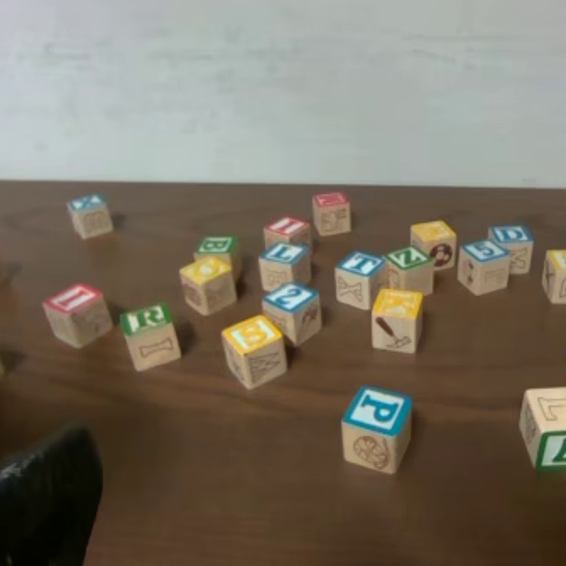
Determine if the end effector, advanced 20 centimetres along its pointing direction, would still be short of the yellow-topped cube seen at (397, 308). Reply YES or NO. YES
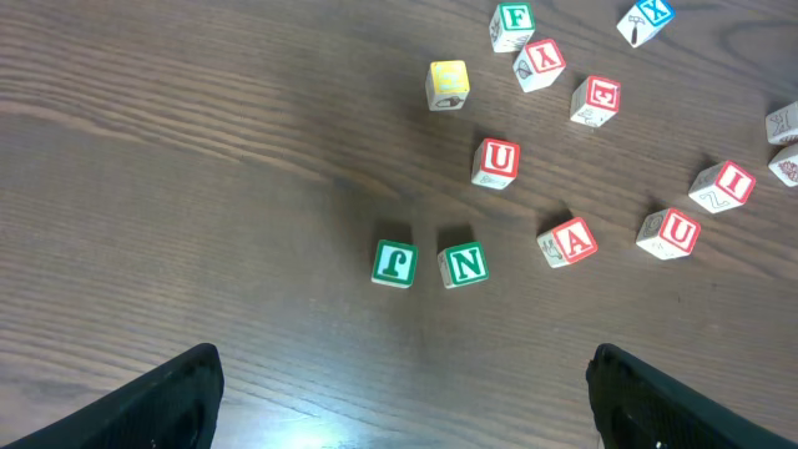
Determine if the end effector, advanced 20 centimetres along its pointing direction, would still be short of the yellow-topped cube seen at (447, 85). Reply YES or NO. YES
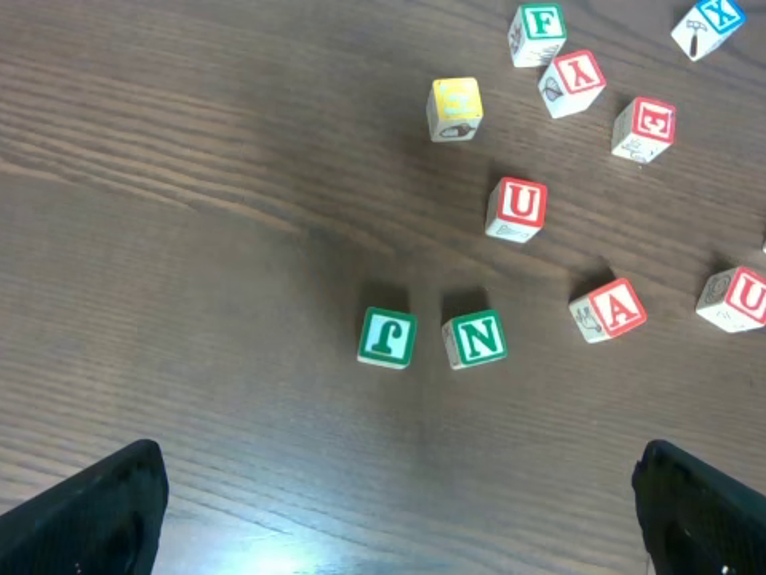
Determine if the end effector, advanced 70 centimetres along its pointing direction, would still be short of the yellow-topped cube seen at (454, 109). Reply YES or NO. NO
